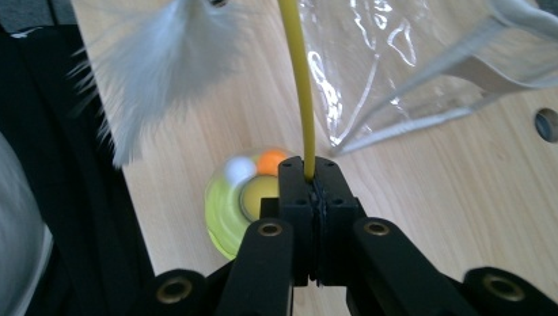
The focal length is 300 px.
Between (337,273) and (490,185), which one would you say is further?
(490,185)

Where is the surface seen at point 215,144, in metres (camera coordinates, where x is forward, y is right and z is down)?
(0.302, -0.065, -0.014)

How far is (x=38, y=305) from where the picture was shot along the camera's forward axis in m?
0.300

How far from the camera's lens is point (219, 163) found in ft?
0.981

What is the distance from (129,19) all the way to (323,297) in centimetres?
35.2

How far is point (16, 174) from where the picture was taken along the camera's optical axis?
0.949 ft

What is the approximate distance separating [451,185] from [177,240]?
309 millimetres

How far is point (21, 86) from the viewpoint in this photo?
0.326 m

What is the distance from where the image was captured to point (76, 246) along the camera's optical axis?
0.315 meters

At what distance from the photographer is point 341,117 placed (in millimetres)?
334

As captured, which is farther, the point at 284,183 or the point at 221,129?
the point at 221,129

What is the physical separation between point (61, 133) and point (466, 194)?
18.68 inches

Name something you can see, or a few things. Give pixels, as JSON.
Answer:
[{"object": "white feather", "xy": [155, 72]}]

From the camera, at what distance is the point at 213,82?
316 mm

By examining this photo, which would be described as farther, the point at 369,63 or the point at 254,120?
the point at 369,63

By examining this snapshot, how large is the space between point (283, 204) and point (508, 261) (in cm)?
38.2

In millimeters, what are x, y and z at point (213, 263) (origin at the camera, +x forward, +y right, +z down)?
(279, -62, 100)

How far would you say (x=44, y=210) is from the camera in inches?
11.79
